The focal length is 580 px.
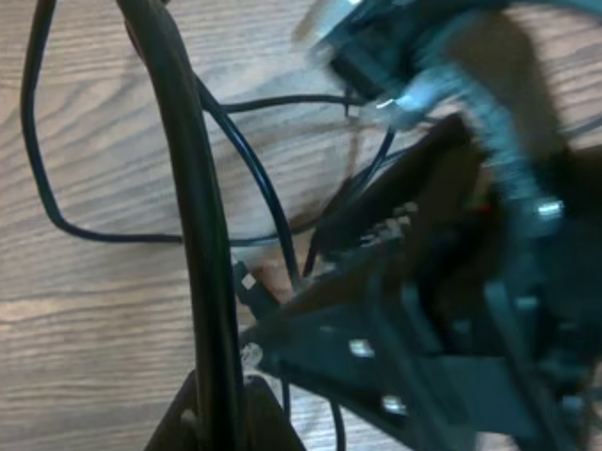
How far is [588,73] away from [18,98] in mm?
350

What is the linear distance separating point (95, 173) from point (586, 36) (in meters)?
0.316

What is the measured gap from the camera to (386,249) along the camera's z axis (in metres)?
0.154

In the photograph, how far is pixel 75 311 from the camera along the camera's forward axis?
0.324m

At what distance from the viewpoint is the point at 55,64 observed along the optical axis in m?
0.330

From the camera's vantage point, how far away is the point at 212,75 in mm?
342

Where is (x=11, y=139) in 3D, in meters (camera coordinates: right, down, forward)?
(-0.172, -0.051, 0.324)

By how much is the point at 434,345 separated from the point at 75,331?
0.245 m

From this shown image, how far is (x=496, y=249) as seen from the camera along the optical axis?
0.136 metres

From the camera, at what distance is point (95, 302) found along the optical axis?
0.326 meters

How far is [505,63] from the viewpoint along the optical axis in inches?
5.69

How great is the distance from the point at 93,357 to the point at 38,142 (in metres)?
0.130

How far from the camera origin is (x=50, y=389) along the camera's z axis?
1.050 feet

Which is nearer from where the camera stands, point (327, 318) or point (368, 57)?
point (368, 57)

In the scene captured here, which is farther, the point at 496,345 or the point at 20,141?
the point at 20,141

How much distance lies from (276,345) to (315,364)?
15 millimetres

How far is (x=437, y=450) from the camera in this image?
0.161m

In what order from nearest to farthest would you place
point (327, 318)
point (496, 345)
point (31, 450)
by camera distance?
point (496, 345), point (327, 318), point (31, 450)

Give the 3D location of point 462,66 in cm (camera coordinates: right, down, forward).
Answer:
(3.5, -3.5, 13.0)

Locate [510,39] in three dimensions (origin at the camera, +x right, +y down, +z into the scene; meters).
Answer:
(0.052, -0.047, 0.149)

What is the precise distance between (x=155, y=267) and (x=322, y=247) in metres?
0.130

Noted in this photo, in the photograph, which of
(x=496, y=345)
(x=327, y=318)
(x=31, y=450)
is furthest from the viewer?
(x=31, y=450)
